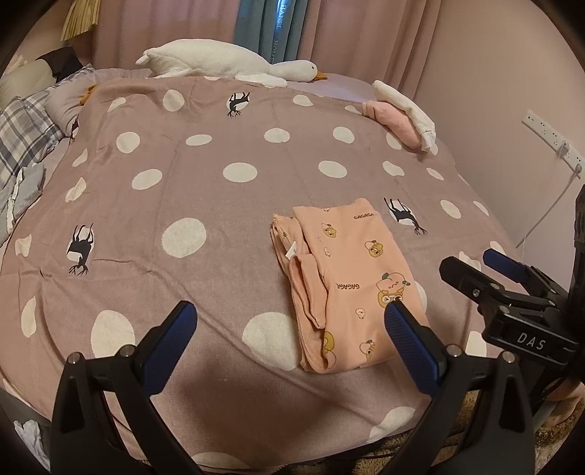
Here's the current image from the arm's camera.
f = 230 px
Operator: How far back from the lens is the spot at <320, 63> (inches)?
Robot: 42.1
Operator: need distance the spotted blanket at pixel <205, 190> to the spot at <136, 302>
In inches, please.
Robot: 8.9
Operator: Please tell me whether the spotted blanket at pixel <205, 190> or the spot at <413, 89> is farther from the camera.
Robot: spot at <413, 89>
Operator: Compute the depth of the spot at <471, 234> in camera coordinates. In inches, please.
Robot: 16.8
Operator: hey which is further back, the small garment at pixel <347, 281> or the spot at <192, 347>
Robot: small garment at pixel <347, 281>
